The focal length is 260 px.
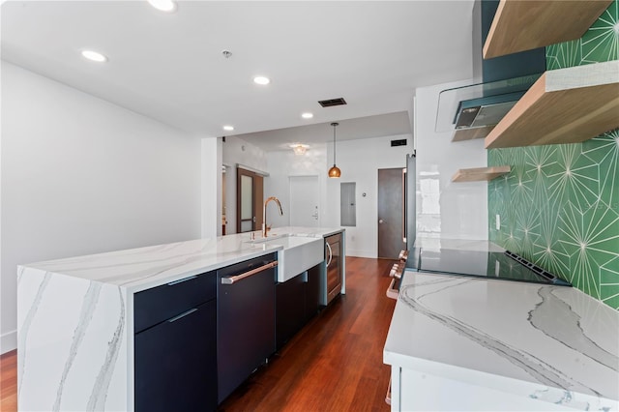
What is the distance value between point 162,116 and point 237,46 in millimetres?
2166

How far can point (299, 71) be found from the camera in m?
2.37

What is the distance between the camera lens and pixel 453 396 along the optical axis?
540mm

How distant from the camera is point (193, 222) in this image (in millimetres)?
4504

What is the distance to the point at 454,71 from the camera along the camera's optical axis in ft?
7.75

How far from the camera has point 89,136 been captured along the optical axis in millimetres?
2945

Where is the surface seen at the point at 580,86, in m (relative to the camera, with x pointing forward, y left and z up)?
(0.54, -0.56, 0.25)

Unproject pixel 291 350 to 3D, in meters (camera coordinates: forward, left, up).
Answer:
(2.24, 0.15, -1.22)

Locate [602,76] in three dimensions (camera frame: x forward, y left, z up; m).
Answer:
(0.53, -0.59, 0.26)

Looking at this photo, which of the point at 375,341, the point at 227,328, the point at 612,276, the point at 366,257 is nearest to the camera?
the point at 612,276

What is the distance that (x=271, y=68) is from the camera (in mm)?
2322

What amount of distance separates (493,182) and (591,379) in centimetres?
219

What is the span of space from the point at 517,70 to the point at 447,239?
158 centimetres

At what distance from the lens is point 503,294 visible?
3.10 ft

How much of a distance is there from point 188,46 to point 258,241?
64.1 inches

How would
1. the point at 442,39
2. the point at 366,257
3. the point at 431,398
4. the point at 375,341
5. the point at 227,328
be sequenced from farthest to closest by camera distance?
the point at 366,257 → the point at 375,341 → the point at 442,39 → the point at 227,328 → the point at 431,398

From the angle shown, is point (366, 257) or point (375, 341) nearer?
point (375, 341)

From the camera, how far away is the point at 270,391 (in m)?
1.73

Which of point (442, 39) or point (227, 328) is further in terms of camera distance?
point (442, 39)

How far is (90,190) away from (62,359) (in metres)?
2.40

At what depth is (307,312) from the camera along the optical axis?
8.61 ft

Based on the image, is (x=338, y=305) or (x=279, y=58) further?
(x=338, y=305)

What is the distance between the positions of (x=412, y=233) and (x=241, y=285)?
197 centimetres
